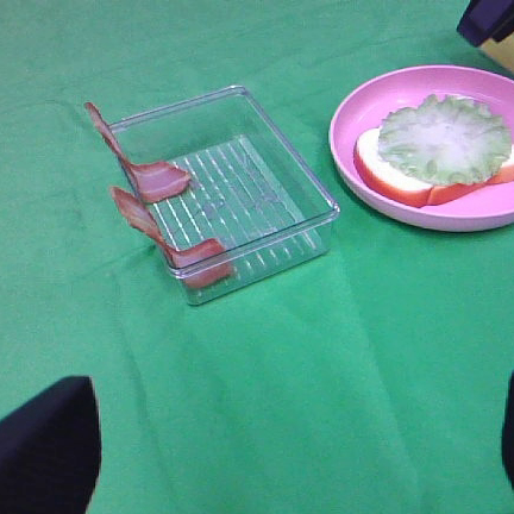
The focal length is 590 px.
the bacon tray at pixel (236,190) offset left or right of the gripper (metres) = left 0.051
the bacon tray along-axis distance ahead of gripper (metres) = 0.408
